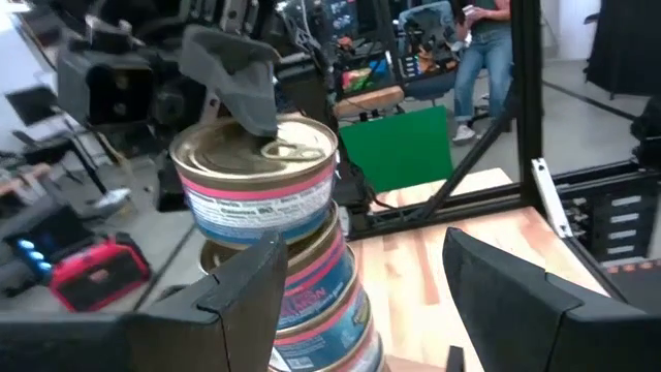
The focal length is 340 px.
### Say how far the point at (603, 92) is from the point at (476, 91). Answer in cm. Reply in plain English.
Looks like 112 centimetres.

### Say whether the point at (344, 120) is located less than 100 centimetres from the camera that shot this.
No

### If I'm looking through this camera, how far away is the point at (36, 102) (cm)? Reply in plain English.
That's 341 centimetres.

